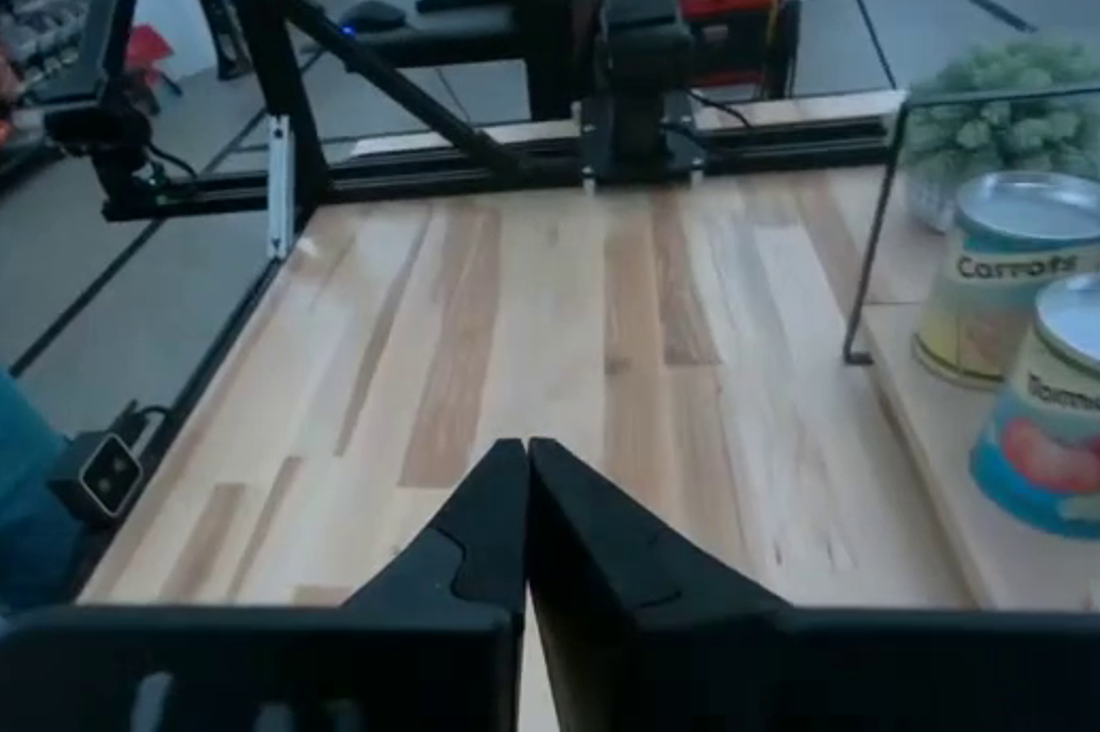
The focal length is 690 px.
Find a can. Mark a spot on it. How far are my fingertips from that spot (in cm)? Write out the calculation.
Where the fingertips would meet: pixel (528, 471), depth ≈ 10.9 cm
Can: pixel (1052, 462), depth ≈ 29.6 cm
Forward = object depth - fingertip depth = 29.6 - 10.9 = 18.7 cm
Right of the fingertips ≈ 24.6 cm
Down from the fingertips ≈ 2.9 cm
Distance = sqrt(forward^2 + right^2 + down^2) = sqrt(18.7^2 + 24.6^2 + 2.9^2) = 31.0 cm
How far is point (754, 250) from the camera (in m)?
0.597
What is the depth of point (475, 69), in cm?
110.2
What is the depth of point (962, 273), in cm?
35.9
